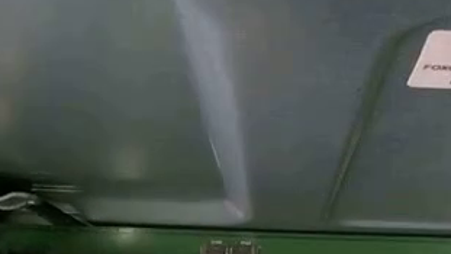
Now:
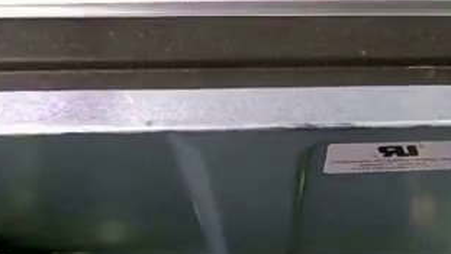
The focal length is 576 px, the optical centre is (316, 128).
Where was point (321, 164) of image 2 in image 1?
[407, 70]
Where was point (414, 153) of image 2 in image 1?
out of view
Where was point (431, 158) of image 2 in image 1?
out of view
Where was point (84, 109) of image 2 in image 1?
out of view
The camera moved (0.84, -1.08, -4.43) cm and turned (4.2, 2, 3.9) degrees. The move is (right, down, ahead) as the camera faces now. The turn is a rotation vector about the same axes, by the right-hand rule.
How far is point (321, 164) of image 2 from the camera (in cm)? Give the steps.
In image 1: (407, 70)
Lens distortion: small
Corrected for the turn = (407, 70) rotated by (-4.2, -2, -3.9) degrees = (383, 107)
Shift in x = 383 - 321 = 62 px
Pixels from centre = 383 - 316 = 67 px
Depth = (focal length * move right - pixels from centre * move ahead) / shift = (576 * 0.84 - 67 * (-4.43)) / 62 = (483.84 - (-296.81)) / 62 = 780.65 / 62 = 12.6 cm
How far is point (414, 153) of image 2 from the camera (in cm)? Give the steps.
In image 1: out of view, so can't triangulate
Depth ≈ 12.2 cm
